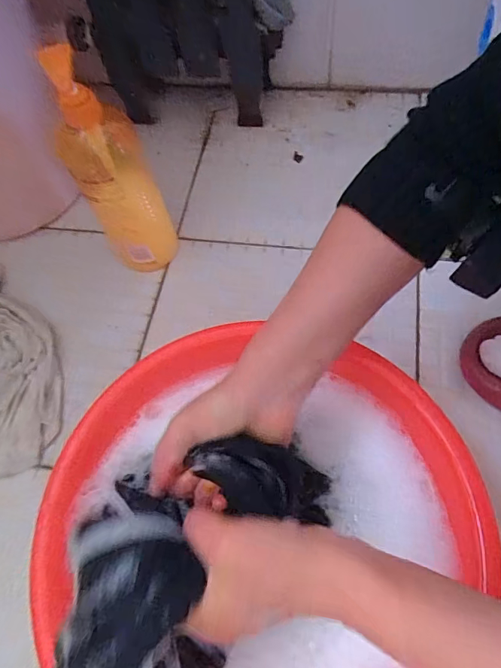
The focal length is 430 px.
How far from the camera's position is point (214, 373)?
41.0 cm

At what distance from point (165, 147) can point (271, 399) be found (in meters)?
0.53

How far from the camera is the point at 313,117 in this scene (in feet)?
2.17

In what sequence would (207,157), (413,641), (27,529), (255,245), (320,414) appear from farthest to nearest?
(207,157), (255,245), (27,529), (320,414), (413,641)

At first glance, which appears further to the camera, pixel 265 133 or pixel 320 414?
pixel 265 133

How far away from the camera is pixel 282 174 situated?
62.7cm

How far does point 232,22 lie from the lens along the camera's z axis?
57.1cm

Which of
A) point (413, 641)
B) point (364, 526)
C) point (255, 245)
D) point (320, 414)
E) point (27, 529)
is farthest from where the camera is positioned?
point (255, 245)

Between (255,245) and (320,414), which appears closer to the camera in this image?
(320,414)

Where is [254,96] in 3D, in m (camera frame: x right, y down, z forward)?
(0.007, -0.388, 0.699)

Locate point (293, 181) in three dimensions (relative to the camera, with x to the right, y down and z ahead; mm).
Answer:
(62, -222, 624)

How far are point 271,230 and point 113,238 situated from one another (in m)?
0.21

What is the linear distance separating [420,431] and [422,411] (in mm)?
17

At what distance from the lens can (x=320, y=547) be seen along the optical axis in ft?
0.81

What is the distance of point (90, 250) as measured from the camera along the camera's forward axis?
23.13 inches

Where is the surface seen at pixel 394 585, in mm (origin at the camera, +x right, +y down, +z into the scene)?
(78, 136, 231)

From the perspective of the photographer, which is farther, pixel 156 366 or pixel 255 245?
pixel 255 245

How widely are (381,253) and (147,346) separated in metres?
0.34

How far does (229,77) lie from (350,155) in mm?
229

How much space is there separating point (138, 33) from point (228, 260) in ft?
1.14

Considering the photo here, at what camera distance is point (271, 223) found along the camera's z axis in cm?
58.9

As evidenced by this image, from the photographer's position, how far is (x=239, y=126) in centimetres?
66.7

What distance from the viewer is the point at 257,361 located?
0.30 meters
